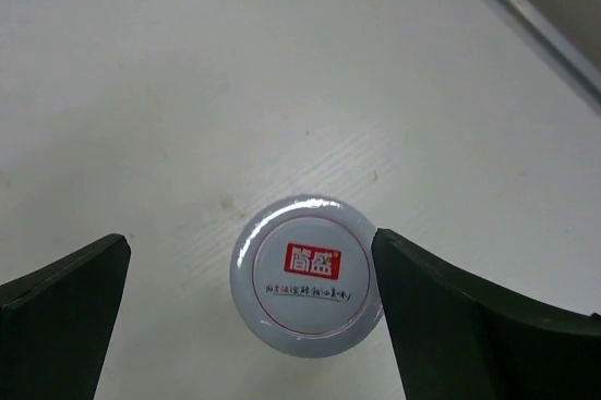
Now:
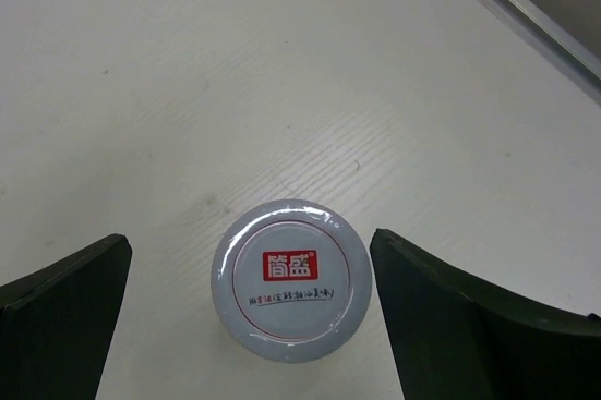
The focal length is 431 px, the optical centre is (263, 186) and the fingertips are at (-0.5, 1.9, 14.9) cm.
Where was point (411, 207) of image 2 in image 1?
[419, 211]
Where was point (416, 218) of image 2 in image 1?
[423, 223]
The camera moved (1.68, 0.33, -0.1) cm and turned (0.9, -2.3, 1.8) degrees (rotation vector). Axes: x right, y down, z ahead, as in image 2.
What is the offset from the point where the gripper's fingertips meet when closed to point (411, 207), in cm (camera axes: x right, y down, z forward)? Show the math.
Same point in image 1: (419, 211)
Lens distortion: small
Without the rotation = (419, 211) rotated by (-0.9, 2.3, -1.8) degrees = (440, 213)
Parallax in x = 440 − 411 = 29 px
Pixels from centre = 440 − 263 = 177 px
Depth = (focal length × move right − pixels from centre × move ahead) / parallax = (431 × 1.68 − 177 × (-0.1)) / 29 = (724.08 − (-17.7)) / 29 = 741.78 / 29 = 25.6 cm
Right of the camera = (x − centre x) × depth / focal length = (411 − 263) × 25.6 / 431 = 8.8 cm
Down from the camera = (y − centre y) × depth / focal length = (207 − 186) × 25.6 / 431 = 1.2 cm
Offset = (right, down, depth) − fingertips = (8.8, 1.2, 25.6) − (-0.5, 1.9, 14.9) = (9.3, -0.7, 10.7) cm
Between the fingers? no
